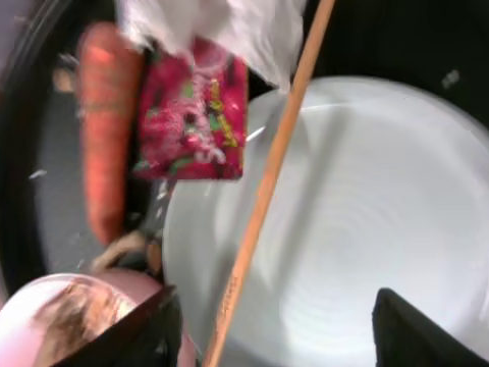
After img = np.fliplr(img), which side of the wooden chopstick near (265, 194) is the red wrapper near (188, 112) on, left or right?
right
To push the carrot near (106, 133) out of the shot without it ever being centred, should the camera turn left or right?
right
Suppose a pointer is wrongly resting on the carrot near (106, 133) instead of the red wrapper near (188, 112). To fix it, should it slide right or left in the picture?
right
